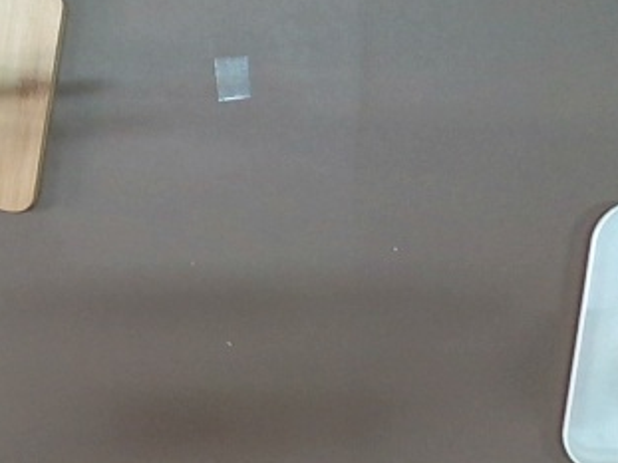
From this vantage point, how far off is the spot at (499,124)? Approximately 23.3 in.
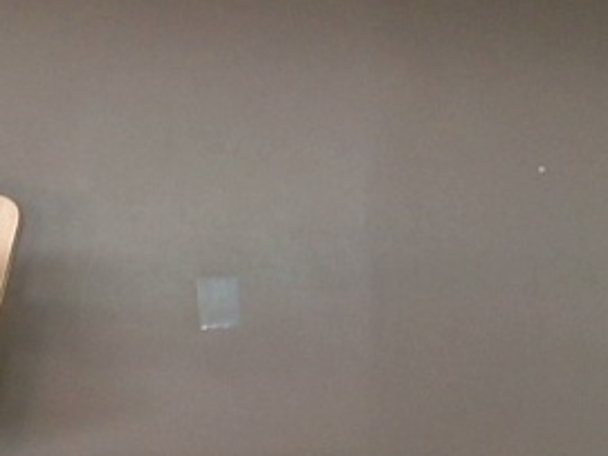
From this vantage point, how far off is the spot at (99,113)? Approximately 20.6 in.
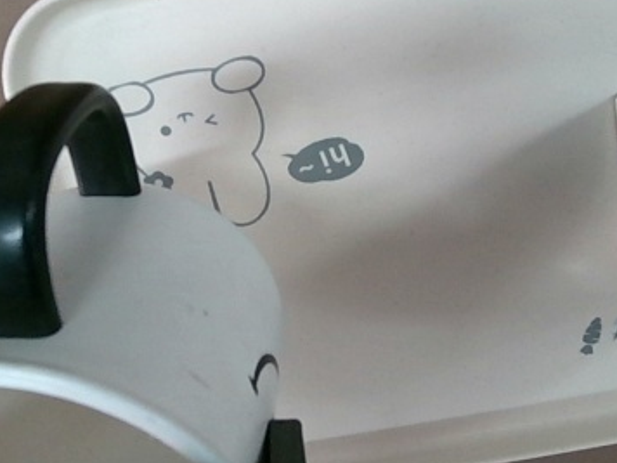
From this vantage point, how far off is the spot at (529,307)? Approximately 10.7 in.
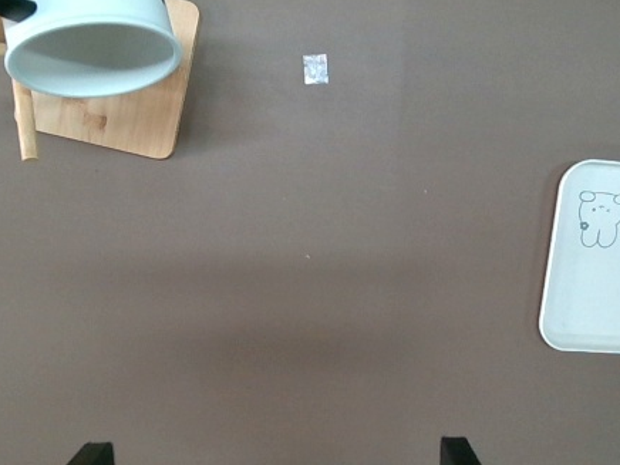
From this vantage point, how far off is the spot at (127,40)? Approximately 13.9 in.
